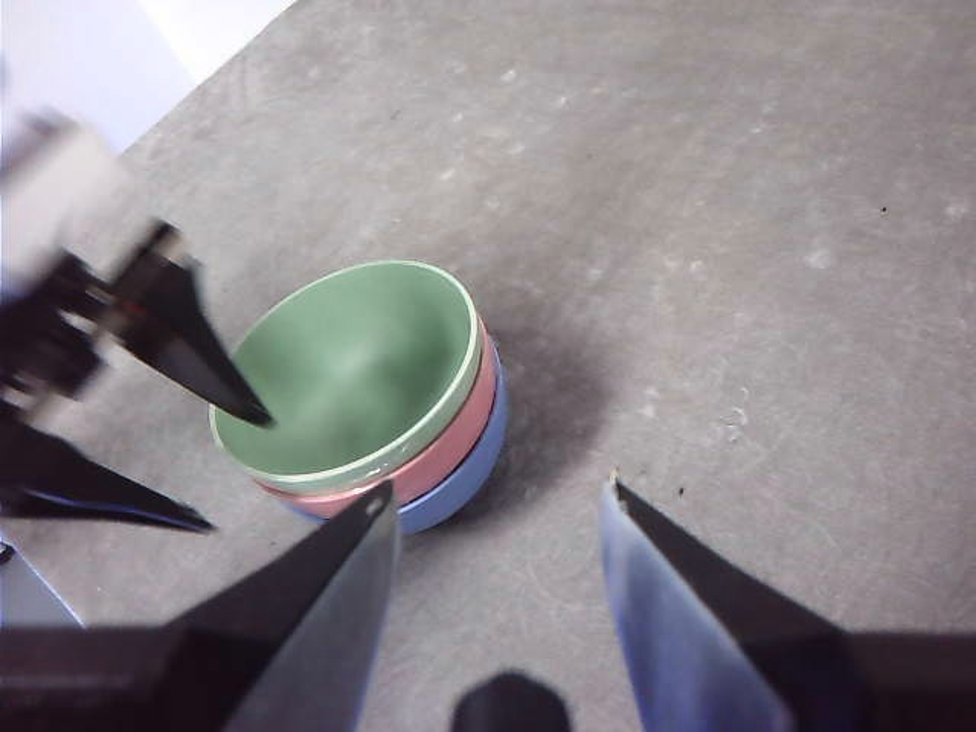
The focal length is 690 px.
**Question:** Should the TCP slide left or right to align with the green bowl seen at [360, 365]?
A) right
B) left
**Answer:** B

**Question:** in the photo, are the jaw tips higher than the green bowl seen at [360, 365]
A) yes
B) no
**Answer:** B

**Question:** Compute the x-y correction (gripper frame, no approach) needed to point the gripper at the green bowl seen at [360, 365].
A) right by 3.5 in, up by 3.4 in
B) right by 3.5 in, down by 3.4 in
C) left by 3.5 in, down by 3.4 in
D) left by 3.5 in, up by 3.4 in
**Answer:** C

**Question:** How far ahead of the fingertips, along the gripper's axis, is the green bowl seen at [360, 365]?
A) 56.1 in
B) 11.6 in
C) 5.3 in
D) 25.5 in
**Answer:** B

